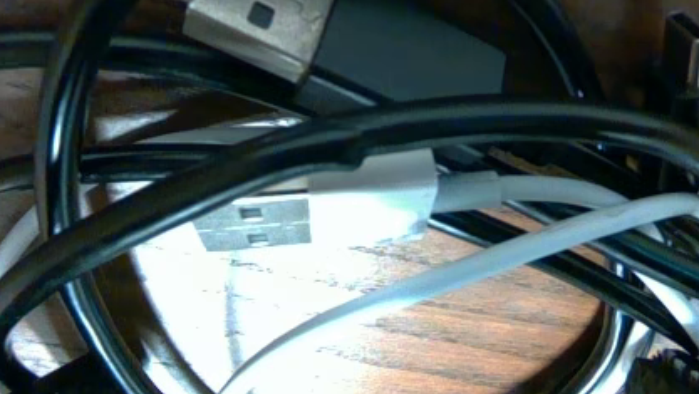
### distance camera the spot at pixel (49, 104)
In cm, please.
6.3cm.

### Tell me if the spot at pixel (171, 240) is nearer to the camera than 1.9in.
No.

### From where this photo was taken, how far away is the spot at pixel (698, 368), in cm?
8.1cm.

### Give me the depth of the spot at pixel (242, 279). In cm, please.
8.9cm.

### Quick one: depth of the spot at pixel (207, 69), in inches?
2.6in.

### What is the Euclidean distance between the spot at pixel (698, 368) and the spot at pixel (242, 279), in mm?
73mm.

